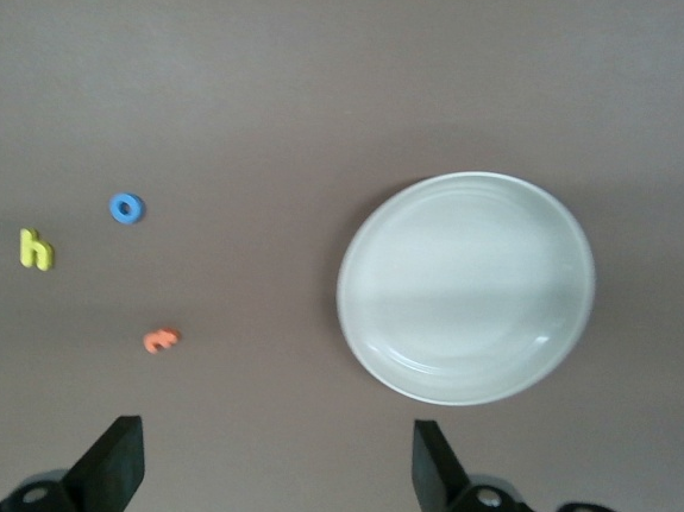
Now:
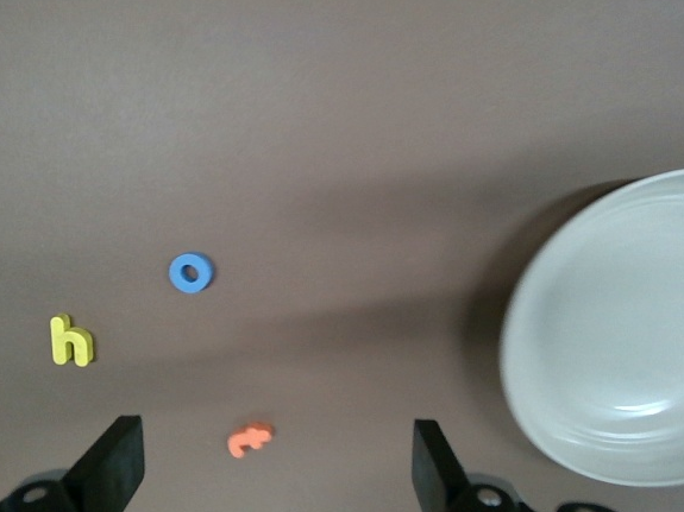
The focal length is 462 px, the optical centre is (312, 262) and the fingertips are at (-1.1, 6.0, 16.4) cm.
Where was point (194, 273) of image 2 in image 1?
[128, 209]
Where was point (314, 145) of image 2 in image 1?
[221, 124]
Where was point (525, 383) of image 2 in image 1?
[354, 314]
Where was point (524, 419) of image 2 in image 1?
[353, 343]
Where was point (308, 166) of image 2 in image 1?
[216, 139]
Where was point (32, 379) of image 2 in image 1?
[5, 276]
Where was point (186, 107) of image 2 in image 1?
[130, 86]
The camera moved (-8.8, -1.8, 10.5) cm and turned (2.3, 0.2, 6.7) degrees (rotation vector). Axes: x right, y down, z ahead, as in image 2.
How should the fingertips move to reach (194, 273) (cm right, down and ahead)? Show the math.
Same point in image 1: (128, 209)
Lens distortion: small
With the camera's turn undone = (128, 209) rotated by (-2.3, -0.2, -6.7) degrees = (123, 249)
Disparity in x = 123 - 194 = -71 px
Pixels from centre = 123 - 312 = -189 px
Depth = (focal length * move right - pixels from centre * move ahead) / disparity = (462 * (-8.8) - (-189) * 10.5) / (-71) = (-4065.6 - (-1984.5)) / (-71) = -2081.1 / (-71) = 29.3 cm
Right of the camera = (x - centre x) * depth / focal length = (194 - 312) * 29.3 / 462 = -7.5 cm
Down from the camera = (y - centre y) * depth / focal length = (273 - 262) * 29.3 / 462 = 0.7 cm
From the fingertips = (right, down, depth) - fingertips = (-7.5, 0.7, 29.3) - (-1.1, 6.0, 16.4) = (-6.4, -5.3, 12.9) cm
Between the fingers? no
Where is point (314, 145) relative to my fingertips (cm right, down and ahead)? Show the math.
Same point in image 1: (221, 124)
Lens distortion: small
With the camera's turn undone = (221, 124) rotated by (-2.3, -0.2, -6.7) degrees = (206, 155)
Disparity in x = 206 - 314 = -108 px
Pixels from centre = 206 - 312 = -106 px
Depth = (focal length * move right - pixels from centre * move ahead) / disparity = (462 * (-8.8) - (-106) * 10.5) / (-108) = (-4065.6 - (-1113)) / (-108) = -2952.6 / (-108) = 27.3 cm
Right of the camera = (x - centre x) * depth / focal length = (314 - 312) * 27.3 / 462 = 0.1 cm
Down from the camera = (y - centre y) * depth / focal length = (145 - 262) * 27.3 / 462 = -6.9 cm
From the fingertips = (right, down, depth) - fingertips = (0.1, -6.9, 27.3) - (-1.1, 6.0, 16.4) = (1.2, -12.9, 10.9) cm
Between the fingers? no
